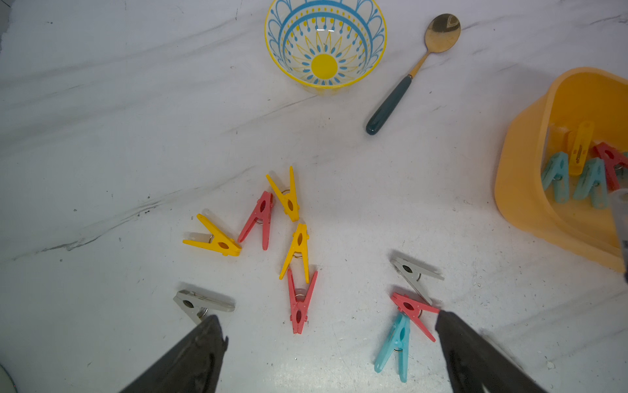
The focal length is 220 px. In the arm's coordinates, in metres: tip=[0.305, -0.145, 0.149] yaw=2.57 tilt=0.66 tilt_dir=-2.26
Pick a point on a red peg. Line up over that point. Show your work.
Red peg: pixel (300, 303)
Where the gripper would land: (310, 276)
Offset right in the image ~ -0.009 m
Offset up in the image ~ -0.023 m
Image right, in the arm's axes = (cos(yaw), sin(yaw)) = (cos(2.57), sin(2.57)) = (-0.841, 0.541)
Image up, in the arm's axes = (-sin(yaw), cos(yaw)) = (-0.541, -0.841)
Move = offset right * image right + offset up * image up = -0.009 * (-0.841, 0.541) + (-0.023) * (-0.541, -0.841) = (0.020, 0.014) m
Goal = tip + move = (0.305, -0.145) + (0.020, 0.014) = (0.325, -0.131) m
Distance to move = sqrt(0.020**2 + 0.014**2) = 0.024 m
Lined up before the move (within 0.02 m)? 0.024 >= 0.02, so no
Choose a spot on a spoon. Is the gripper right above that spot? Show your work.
Spoon: pixel (401, 99)
Where the gripper would land: (310, 276)
Offset right in the image ~ 0.109 m
Offset up in the image ~ 0.189 m
Image right, in the arm's axes = (cos(yaw), sin(yaw)) = (cos(2.57), sin(2.57)) = (-0.841, 0.541)
Image up, in the arm's axes = (-sin(yaw), cos(yaw)) = (-0.541, -0.841)
Move = offset right * image right + offset up * image up = 0.109 * (-0.841, 0.541) + 0.189 * (-0.541, -0.841) = (-0.194, -0.100) m
Goal = tip + move = (0.305, -0.145) + (-0.194, -0.100) = (0.111, -0.245) m
Distance to move = sqrt((-0.194)**2 + (-0.100)**2) = 0.218 m
Lined up (within 0.02 m)? 0.218 >= 0.02, so no
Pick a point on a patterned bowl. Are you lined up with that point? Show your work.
Patterned bowl: pixel (324, 44)
Where the gripper would land: (310, 276)
Offset right in the image ~ 0.015 m
Offset up in the image ~ 0.246 m
Image right, in the arm's axes = (cos(yaw), sin(yaw)) = (cos(2.57), sin(2.57)) = (-0.841, 0.541)
Image up, in the arm's axes = (-sin(yaw), cos(yaw)) = (-0.541, -0.841)
Move = offset right * image right + offset up * image up = 0.015 * (-0.841, 0.541) + 0.246 * (-0.541, -0.841) = (-0.146, -0.199) m
Goal = tip + move = (0.305, -0.145) + (-0.146, -0.199) = (0.159, -0.344) m
Distance to move = sqrt((-0.146)**2 + (-0.199)**2) = 0.247 m
Lined up (within 0.02 m)? 0.247 >= 0.02, so no
